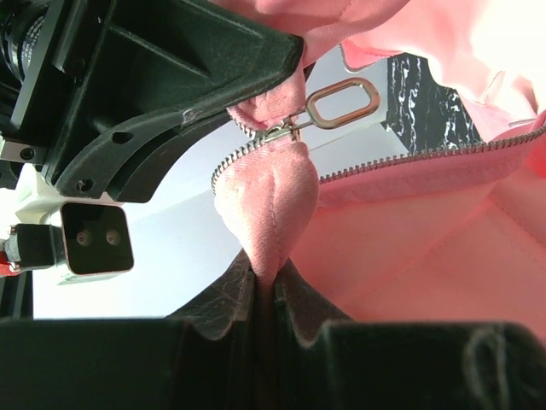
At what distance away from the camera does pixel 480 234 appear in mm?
188

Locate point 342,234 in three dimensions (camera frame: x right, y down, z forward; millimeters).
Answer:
(30, 13, 157)

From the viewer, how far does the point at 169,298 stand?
0.86 metres

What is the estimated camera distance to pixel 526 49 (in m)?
0.32

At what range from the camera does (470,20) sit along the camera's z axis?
13.73 inches

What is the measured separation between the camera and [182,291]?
85.8 centimetres

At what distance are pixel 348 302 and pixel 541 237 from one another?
4.46 inches

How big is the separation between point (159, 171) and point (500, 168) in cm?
16.1

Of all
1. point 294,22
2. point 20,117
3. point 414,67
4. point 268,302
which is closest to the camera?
point 268,302

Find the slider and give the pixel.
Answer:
[278, 132]

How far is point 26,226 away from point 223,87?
5.10 inches

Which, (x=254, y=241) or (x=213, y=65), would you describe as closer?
(x=254, y=241)

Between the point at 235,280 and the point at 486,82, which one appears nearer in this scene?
the point at 235,280

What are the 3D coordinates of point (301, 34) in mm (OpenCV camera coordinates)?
(10, -59, 128)

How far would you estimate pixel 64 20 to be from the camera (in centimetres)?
14.6

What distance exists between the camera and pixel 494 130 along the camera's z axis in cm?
48.3

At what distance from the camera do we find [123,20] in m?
0.15

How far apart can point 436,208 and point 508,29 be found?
0.871 ft
